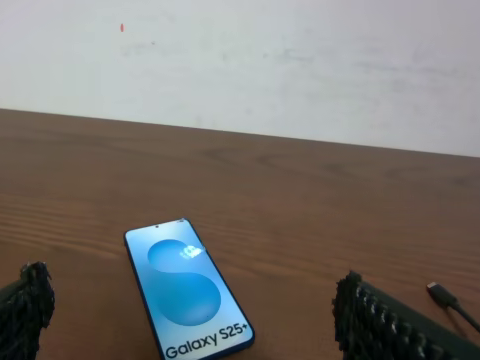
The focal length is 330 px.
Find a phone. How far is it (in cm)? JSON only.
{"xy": [201, 325], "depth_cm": 25.8}
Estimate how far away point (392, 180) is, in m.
0.489
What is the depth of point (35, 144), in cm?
52.0
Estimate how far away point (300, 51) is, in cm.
52.4
